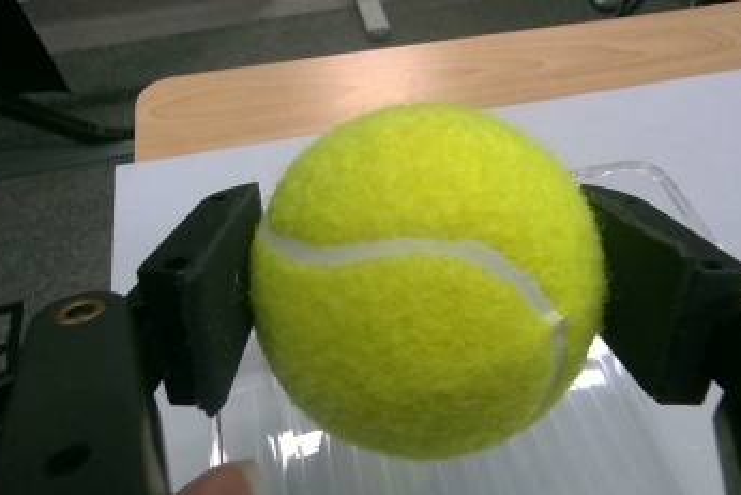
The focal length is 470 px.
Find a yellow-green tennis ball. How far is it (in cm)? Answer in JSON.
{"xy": [429, 281], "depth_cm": 7.4}
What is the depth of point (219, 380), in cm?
8.3
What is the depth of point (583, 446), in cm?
18.6
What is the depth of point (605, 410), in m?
0.194
